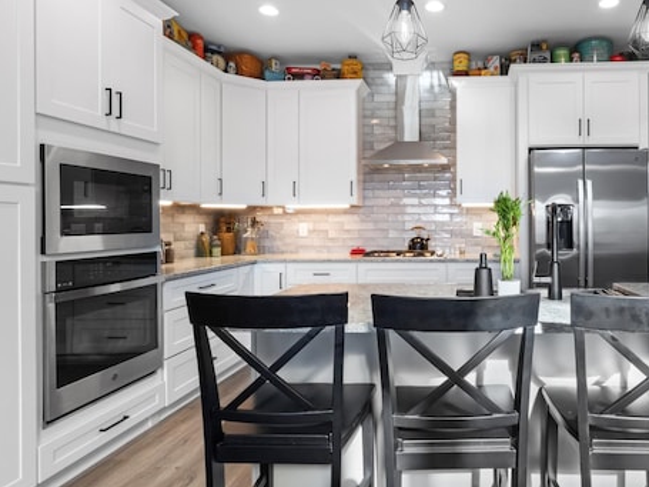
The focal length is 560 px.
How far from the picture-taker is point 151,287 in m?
3.09

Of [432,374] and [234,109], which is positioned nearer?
[432,374]

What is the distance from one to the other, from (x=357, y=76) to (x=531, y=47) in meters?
1.51

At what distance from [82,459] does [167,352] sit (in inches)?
33.1

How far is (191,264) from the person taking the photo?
414cm

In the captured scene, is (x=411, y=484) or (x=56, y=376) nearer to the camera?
(x=411, y=484)

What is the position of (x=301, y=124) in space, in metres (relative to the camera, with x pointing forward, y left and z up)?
(5.02, 0.21, 1.08)

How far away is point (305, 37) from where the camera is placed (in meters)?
4.64

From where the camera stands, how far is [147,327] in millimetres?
3049

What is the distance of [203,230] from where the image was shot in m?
5.05

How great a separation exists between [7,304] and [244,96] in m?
3.26

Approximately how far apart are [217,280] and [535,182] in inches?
103

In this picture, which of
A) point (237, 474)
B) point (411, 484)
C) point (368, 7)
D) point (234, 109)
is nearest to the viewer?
point (411, 484)

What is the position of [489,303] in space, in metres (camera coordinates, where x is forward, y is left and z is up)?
(1.40, -0.41, -0.15)

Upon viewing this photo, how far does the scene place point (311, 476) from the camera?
197 cm

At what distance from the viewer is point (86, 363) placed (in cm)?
256

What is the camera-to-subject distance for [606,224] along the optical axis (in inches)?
170

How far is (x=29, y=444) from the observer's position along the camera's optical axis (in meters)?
2.24

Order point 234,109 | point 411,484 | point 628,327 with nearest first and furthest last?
point 628,327
point 411,484
point 234,109

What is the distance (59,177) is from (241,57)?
295cm

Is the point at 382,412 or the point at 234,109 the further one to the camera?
the point at 234,109

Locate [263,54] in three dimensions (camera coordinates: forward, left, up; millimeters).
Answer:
(5116, 571, 1752)

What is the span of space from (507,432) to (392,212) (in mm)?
3913
